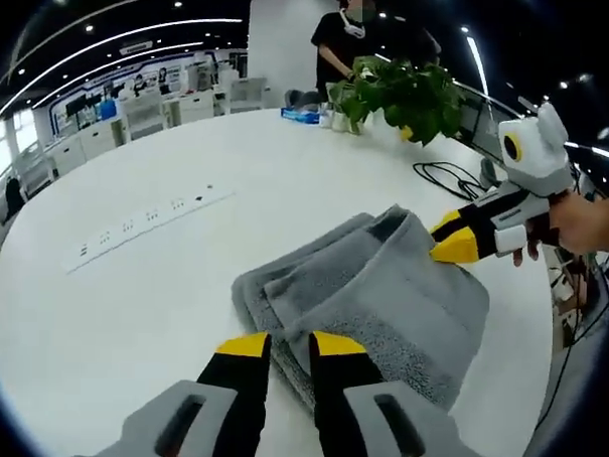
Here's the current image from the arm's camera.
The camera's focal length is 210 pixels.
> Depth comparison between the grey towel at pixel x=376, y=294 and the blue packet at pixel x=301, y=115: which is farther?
the blue packet
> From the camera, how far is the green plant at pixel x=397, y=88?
roughly 40.3cm
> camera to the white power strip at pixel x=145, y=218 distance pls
roughly 24.2cm
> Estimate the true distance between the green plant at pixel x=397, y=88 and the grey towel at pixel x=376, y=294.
roughly 50.1cm
